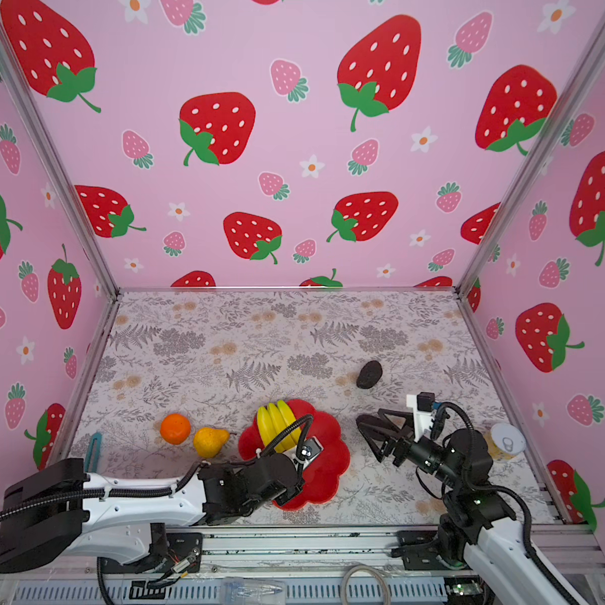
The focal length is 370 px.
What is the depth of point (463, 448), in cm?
61.9
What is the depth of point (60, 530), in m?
0.412
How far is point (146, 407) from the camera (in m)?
0.974
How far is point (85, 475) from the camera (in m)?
0.467
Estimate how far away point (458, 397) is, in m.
0.989
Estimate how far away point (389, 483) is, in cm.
84.5
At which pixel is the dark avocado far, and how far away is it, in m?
(370, 373), 0.995 m
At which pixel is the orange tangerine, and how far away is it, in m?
(175, 428), 0.871 m
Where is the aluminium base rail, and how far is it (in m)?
(202, 564), 0.745 m
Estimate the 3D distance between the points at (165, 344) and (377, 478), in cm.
68.6
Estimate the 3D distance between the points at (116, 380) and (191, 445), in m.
0.307
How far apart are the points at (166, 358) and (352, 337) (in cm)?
55.6
